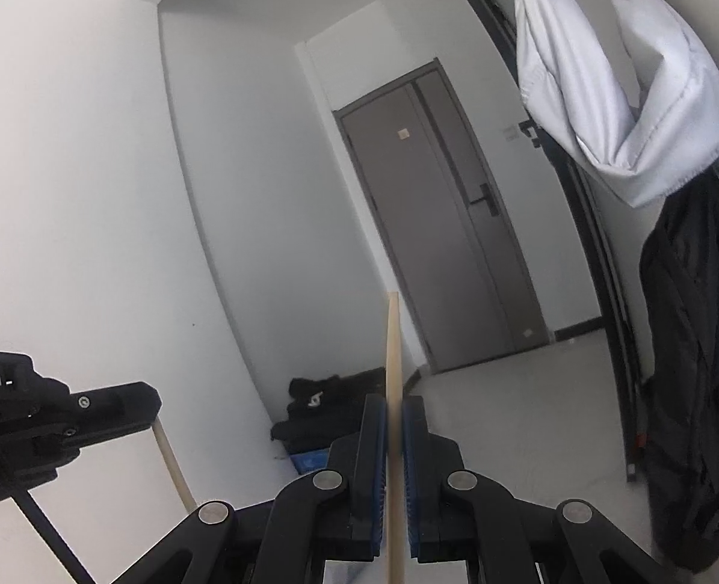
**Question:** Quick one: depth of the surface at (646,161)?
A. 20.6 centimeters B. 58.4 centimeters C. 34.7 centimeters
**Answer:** A

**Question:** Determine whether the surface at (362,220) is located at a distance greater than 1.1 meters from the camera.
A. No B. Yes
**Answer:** B

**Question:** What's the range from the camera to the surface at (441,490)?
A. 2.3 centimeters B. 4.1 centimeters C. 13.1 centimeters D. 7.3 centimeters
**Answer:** D

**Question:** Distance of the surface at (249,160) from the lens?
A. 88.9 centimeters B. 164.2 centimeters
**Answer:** B

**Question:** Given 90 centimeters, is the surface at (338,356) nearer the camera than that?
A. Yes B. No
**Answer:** B

